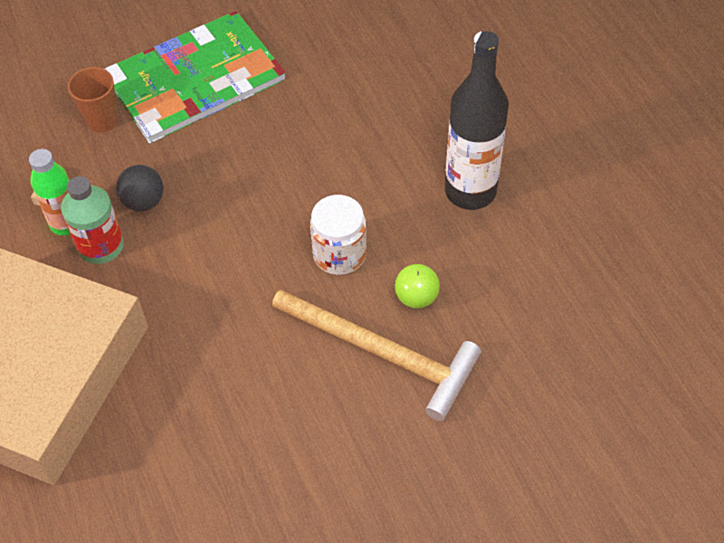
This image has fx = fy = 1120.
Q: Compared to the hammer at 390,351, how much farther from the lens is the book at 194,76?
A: about 28 centimeters
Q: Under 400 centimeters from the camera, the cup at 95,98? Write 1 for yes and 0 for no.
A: 1
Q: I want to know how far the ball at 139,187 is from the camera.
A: about 156 centimeters
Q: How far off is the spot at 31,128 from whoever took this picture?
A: about 170 centimeters
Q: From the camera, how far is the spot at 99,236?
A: about 152 centimeters
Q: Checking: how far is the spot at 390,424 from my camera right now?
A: about 142 centimeters
